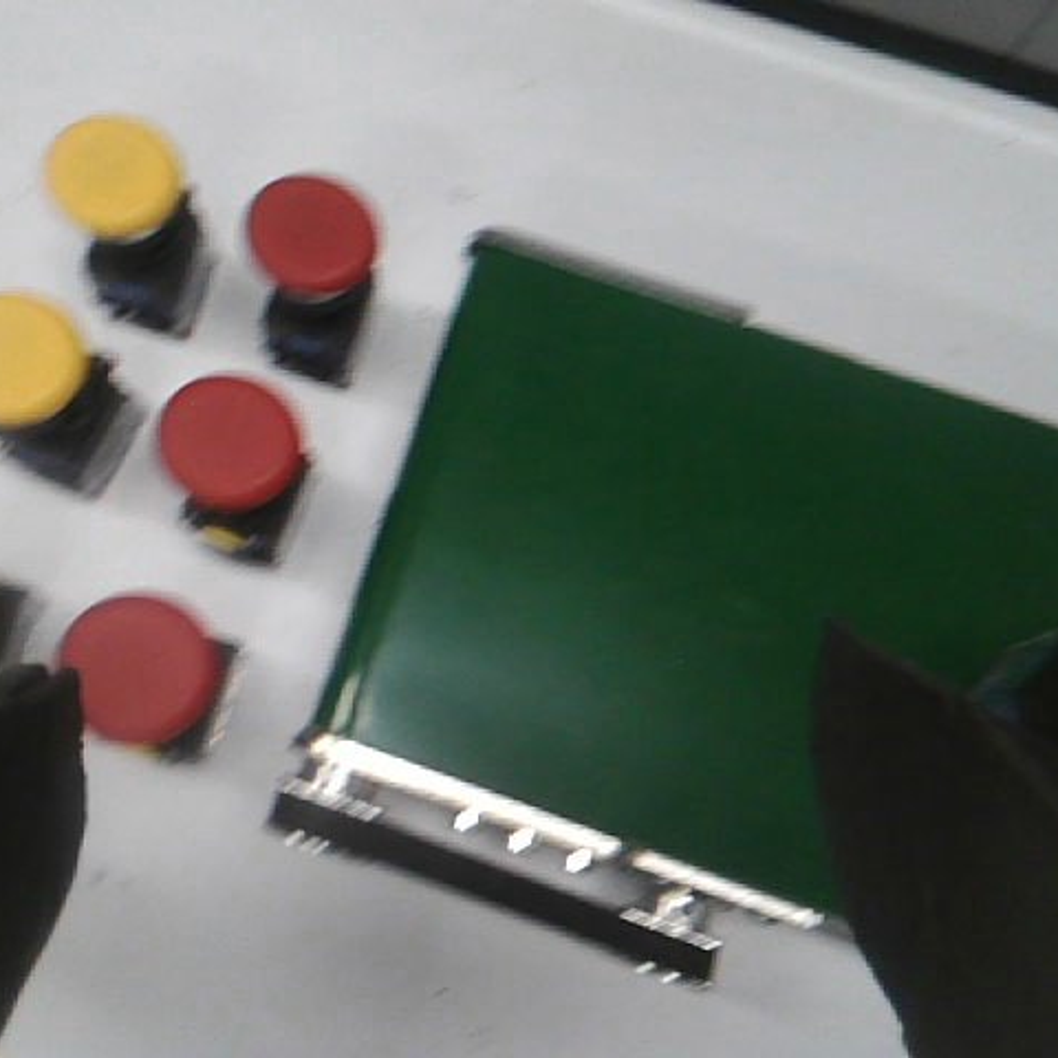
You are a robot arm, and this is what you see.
(1) In a top-to-bottom list of what's in the photo, would the yellow button at column 113, row 166 be placed after the yellow mushroom-capped pushbutton at column 14, row 358?
Solution: no
(2) If this photo were rotated 180 degrees, which would then sit nearer the top edge, the yellow button at column 113, row 166 or the yellow mushroom-capped pushbutton at column 14, row 358?
Solution: the yellow mushroom-capped pushbutton
(3) Suppose something hits the yellow button at column 113, row 166 on the side opposite the red button at column 314, row 236. Does the yellow button at column 113, row 166 move left or right in the image?
Solution: right
(4) If a laser pointer's dot moved from the red button at column 314, row 236 to the yellow button at column 113, row 166 on a screen displaying this picture, would it travel left or right?
Solution: left
